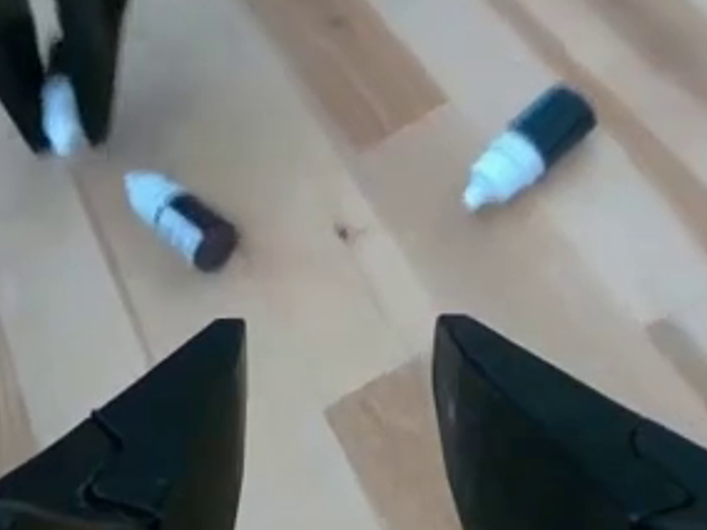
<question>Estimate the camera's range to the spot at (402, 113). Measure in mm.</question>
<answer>285</answer>
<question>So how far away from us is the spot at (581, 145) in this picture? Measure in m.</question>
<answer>0.266</answer>
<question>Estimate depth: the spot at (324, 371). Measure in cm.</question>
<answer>24.9</answer>
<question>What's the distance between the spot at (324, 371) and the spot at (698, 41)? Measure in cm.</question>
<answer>16.5</answer>
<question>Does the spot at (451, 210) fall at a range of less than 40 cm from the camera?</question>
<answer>Yes</answer>
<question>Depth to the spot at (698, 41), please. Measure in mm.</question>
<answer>275</answer>
